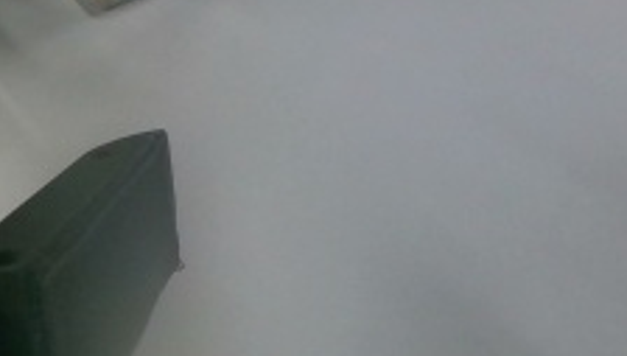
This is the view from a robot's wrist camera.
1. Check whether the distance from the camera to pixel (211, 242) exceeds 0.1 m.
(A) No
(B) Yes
B
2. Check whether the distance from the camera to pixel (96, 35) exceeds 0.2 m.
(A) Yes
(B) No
A
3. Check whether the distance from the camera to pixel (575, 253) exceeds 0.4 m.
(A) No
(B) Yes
A
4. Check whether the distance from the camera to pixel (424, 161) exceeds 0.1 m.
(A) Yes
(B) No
A
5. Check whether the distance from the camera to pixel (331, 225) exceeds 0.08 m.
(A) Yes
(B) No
A
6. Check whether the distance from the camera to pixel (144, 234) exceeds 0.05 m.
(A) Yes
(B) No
A
